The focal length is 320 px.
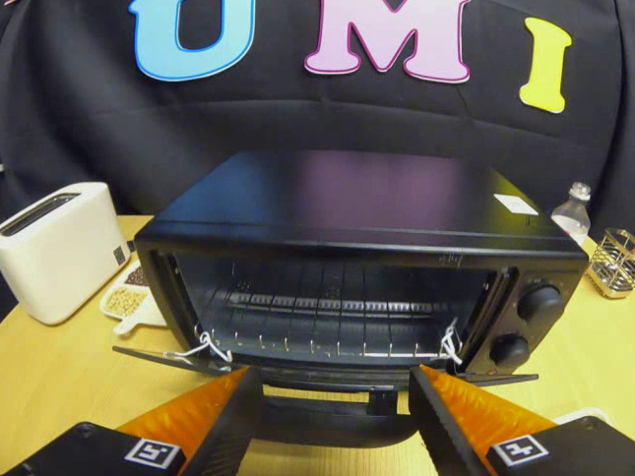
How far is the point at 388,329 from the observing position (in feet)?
0.972

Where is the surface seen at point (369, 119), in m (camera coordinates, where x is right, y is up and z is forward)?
(0.106, 0.285, 0.627)

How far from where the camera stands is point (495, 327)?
214mm

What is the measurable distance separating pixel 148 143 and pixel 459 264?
2.264 ft

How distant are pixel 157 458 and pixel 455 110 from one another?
0.761 metres

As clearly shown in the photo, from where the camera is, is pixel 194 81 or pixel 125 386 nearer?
pixel 125 386

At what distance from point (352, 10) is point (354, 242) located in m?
0.626

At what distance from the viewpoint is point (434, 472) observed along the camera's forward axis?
0.184 m

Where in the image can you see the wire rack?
(326, 312)

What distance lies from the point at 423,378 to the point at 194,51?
28.44 inches

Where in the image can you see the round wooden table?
(620, 353)

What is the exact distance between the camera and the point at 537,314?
191 mm

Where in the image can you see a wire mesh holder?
[617, 262]

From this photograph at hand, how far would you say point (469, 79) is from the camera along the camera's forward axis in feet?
1.877

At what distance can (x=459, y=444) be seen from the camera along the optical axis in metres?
0.070

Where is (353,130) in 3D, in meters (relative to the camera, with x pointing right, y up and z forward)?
(0.074, 0.260, 0.640)

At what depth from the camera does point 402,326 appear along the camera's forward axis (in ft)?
0.984

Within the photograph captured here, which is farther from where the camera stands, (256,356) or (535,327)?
(256,356)

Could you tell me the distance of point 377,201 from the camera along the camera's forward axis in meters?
0.228

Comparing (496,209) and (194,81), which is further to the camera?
(194,81)

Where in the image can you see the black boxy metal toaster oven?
(364,273)
